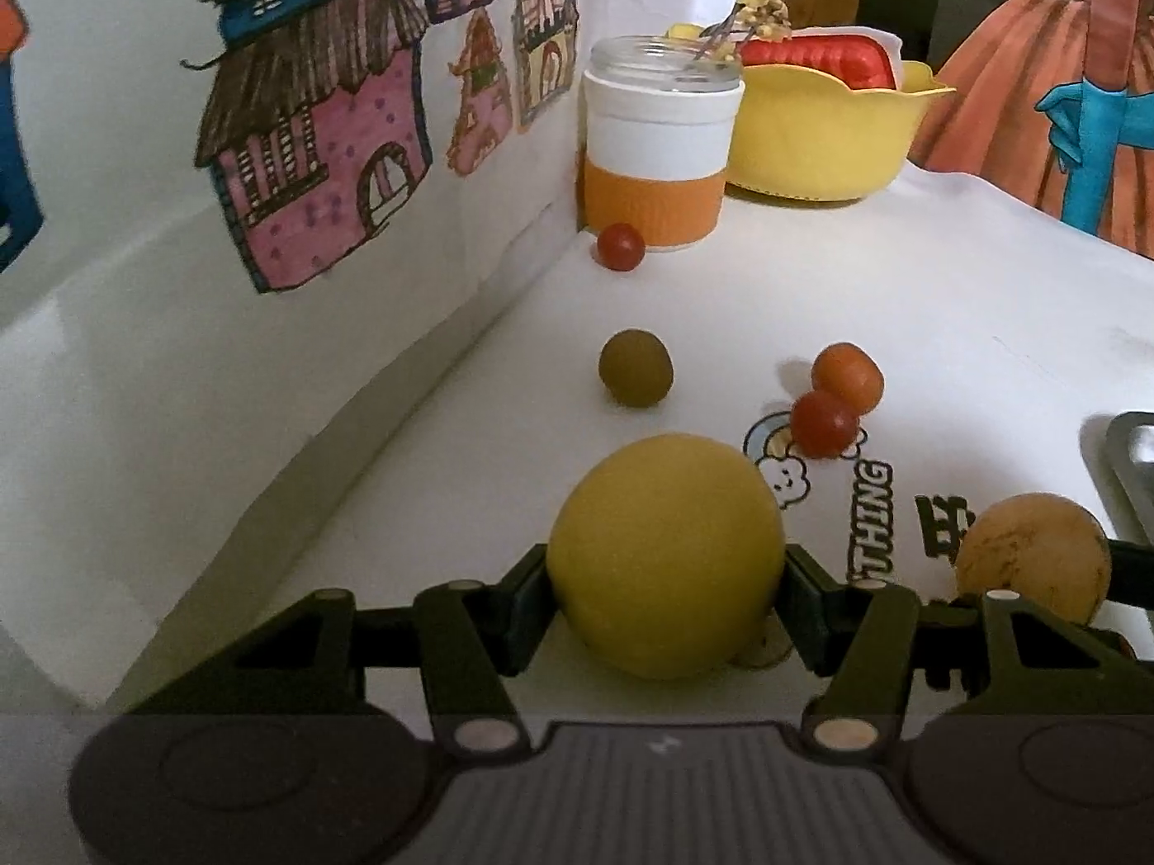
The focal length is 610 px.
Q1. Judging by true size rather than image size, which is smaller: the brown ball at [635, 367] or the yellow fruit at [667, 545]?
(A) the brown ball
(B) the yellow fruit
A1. (A)

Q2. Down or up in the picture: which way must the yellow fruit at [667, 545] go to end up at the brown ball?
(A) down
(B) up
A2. (B)

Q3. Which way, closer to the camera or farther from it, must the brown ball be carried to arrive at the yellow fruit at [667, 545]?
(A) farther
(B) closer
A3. (B)

